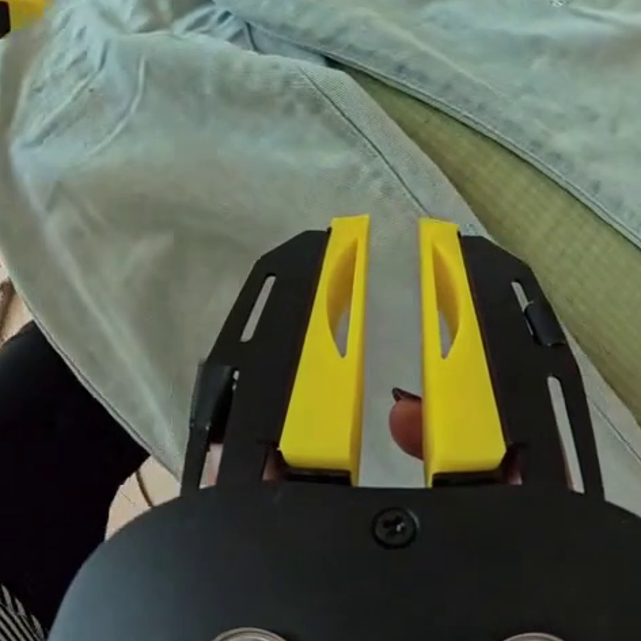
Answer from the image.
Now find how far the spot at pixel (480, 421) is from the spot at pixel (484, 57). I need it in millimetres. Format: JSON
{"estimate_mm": 199}

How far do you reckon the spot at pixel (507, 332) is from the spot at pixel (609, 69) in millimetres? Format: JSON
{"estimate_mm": 200}

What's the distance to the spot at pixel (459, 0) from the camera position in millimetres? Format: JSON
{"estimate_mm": 154}

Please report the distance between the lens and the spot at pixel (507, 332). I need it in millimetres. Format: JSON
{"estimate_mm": 77}

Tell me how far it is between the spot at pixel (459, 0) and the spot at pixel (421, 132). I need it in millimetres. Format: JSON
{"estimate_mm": 91}

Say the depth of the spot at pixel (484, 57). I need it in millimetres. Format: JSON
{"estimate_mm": 162}

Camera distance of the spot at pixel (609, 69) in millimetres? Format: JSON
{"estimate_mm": 142}

